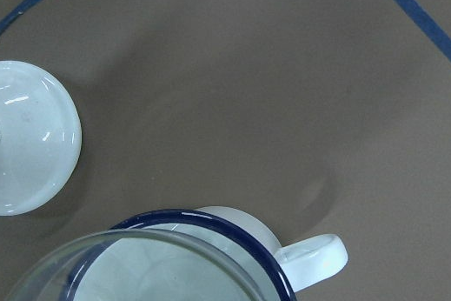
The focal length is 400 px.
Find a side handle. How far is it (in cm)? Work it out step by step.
Pixel: (315, 259)
Edge pixels: (305, 240), (322, 280)
Span in the image = √((322 - 305)² + (280 - 240)²) = 43 px
Physical span ≈ 2.2 cm
Depth = focal length · physical span / span in the image = 400 · 2.2 / 43 = 20.5 cm
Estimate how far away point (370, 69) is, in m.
0.265
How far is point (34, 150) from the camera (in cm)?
26.8
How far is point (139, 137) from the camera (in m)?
0.282
